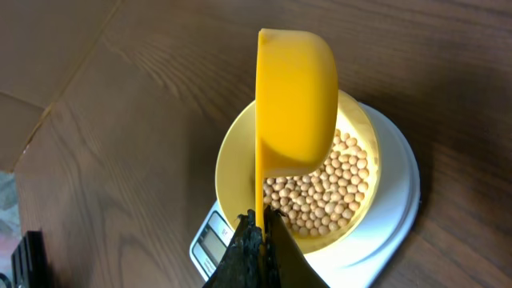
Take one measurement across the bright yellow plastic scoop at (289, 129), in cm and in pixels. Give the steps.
Physical size: about 3.0 cm
Endpoints: (256, 129), (334, 130)
Size in pixels = sqrt((334 - 256)^2 + (130 - 129)^2) = 78 px
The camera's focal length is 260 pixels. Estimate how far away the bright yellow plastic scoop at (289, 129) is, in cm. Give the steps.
Depth = focal length * physical size / size in pixels = 260 * 3.0 / 78 = 10.0 cm
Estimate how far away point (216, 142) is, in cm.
33.5
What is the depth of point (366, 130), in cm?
15.2
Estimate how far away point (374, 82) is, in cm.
24.9
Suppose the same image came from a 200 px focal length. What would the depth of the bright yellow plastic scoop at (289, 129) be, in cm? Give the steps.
Depth = focal length * physical size / size in pixels = 200 * 3.0 / 78 = 7.7 cm
